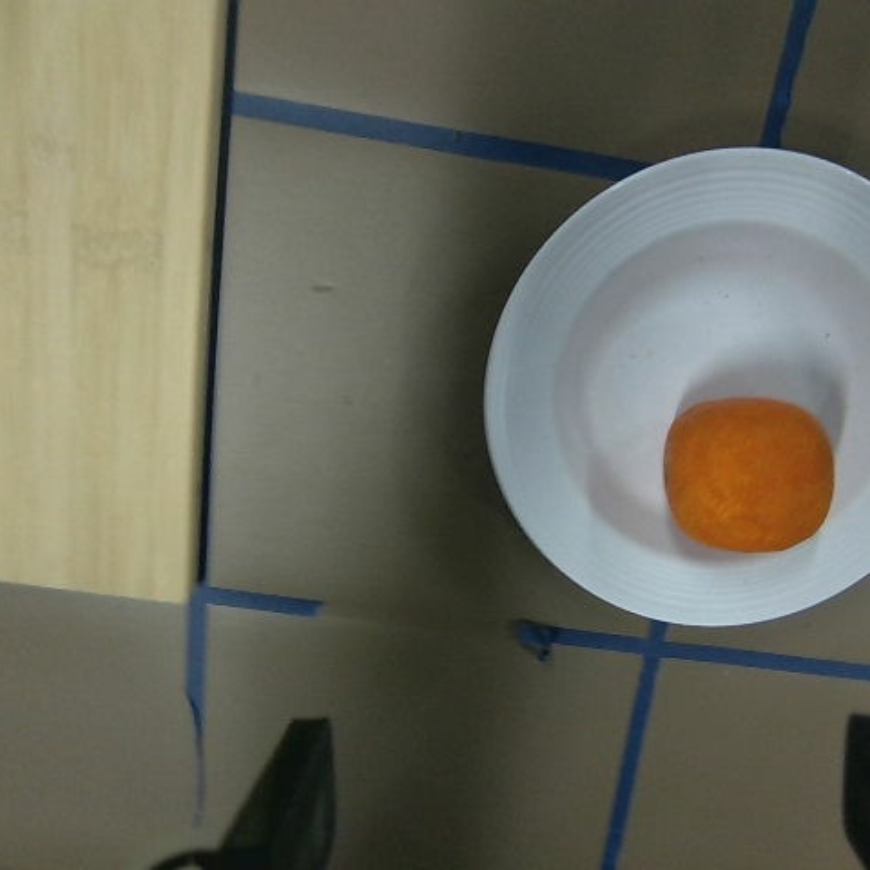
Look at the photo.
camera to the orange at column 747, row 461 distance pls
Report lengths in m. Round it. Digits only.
0.36
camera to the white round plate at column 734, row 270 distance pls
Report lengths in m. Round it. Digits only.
0.38
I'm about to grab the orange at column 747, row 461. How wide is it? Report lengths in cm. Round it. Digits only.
7
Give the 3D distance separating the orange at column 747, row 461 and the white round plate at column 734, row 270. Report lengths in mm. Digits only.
88
